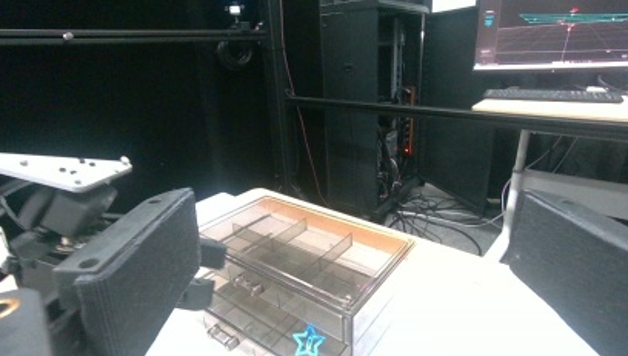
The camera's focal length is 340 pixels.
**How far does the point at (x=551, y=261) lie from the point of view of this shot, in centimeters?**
7.8 centimeters.

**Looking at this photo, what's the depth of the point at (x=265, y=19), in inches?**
52.2 inches.

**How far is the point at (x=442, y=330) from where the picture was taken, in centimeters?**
38.7 centimeters.

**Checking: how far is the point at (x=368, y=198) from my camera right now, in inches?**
71.4 inches.

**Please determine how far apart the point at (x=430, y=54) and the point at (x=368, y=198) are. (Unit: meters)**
0.956 meters.

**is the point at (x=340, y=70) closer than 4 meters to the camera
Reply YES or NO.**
YES.

